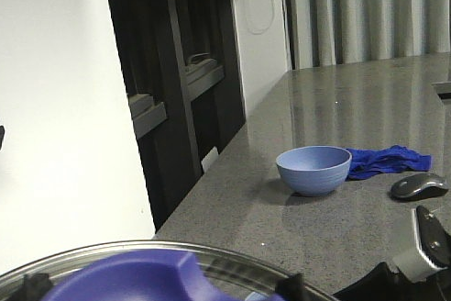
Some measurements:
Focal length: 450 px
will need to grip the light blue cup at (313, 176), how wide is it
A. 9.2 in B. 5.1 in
B
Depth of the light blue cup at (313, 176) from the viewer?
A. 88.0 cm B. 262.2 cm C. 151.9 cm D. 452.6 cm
A
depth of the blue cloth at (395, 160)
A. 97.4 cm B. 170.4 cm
A
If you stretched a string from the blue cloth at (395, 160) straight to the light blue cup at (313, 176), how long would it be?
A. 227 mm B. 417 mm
A
